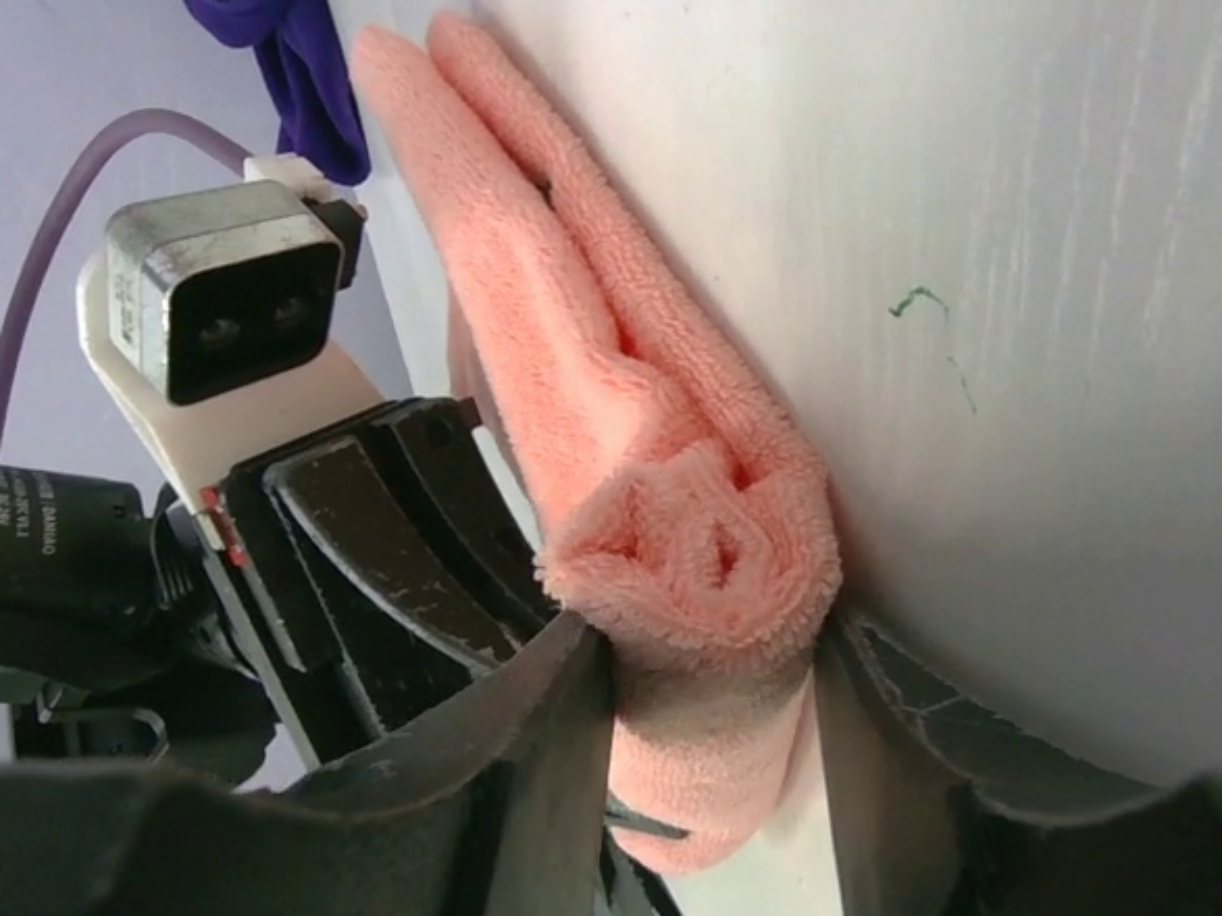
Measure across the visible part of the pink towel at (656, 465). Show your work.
Actual span ≈ 15.8 cm
Endpoints: (520, 74), (774, 804)
Span in pixels = √((774 − 520)² + (804 − 74)²) = 773 px
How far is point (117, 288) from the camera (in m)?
0.195
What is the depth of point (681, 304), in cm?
15.8
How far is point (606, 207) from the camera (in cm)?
17.0
